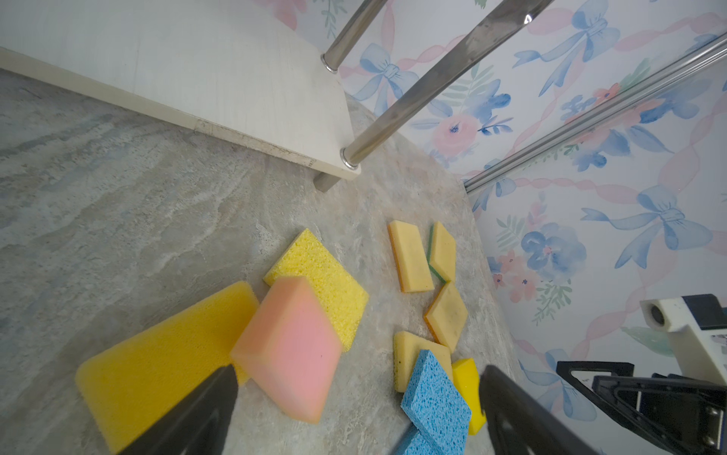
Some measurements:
For a vector drawn from the pink sponge at (289, 346) to the orange-backed sponge at (132, 381) in image coordinates, does its horizontal component point right or left? left
Suppose the blue sponge at (435, 406) is moved to where the pale yellow sponge at (306, 259) now sits. Which way does it go in the image, left or right? left
To shift the view from the blue sponge at (435, 406) toward the orange-backed sponge at (132, 381), should the camera pan right or left? left
From the wrist camera's view, which side of the pale yellow sponge at (306, 259) faces away from the gripper: right or left? left
For an observer way out past the blue sponge at (435, 406) and the orange-backed sponge at (132, 381), facing the camera, which would be the foreground object, the blue sponge at (435, 406) or the orange-backed sponge at (132, 381)? the blue sponge
